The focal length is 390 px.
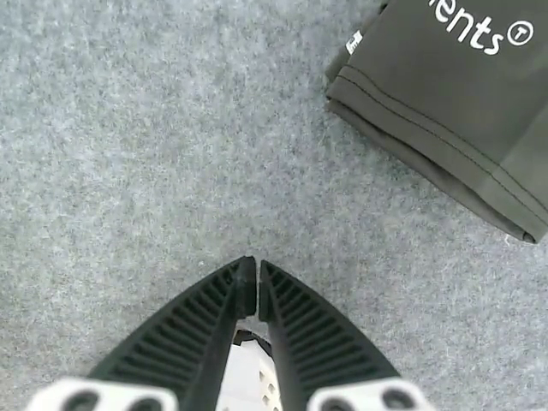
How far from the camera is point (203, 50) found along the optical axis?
0.696 ft

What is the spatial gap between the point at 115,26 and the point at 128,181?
3.29 inches

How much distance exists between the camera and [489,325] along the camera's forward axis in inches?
10.05

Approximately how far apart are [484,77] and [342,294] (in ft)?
0.483

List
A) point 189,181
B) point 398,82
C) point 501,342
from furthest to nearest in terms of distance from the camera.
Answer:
point 501,342 > point 189,181 > point 398,82

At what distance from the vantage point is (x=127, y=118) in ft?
0.715

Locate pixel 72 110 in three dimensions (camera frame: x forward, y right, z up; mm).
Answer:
(216, -117, 53)

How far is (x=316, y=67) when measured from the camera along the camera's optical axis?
0.216 metres

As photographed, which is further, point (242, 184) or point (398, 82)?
point (242, 184)

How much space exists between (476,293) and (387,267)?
6.2 centimetres

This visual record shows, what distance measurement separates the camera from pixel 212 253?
0.236m

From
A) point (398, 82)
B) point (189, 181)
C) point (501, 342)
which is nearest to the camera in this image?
point (398, 82)

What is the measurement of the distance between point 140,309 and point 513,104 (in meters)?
0.243

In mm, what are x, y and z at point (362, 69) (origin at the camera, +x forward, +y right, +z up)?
(196, 41, 69)

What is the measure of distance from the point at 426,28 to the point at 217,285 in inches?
6.63

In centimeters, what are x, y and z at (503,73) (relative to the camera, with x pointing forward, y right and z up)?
(20.4, 11.6, 7.0)

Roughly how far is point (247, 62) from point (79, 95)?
3.73 inches

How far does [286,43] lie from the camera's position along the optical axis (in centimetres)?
21.3

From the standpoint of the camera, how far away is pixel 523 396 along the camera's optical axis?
268 mm

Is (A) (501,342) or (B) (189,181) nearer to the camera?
(B) (189,181)

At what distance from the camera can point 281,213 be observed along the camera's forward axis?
23.3 centimetres

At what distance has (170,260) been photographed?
23.6 cm
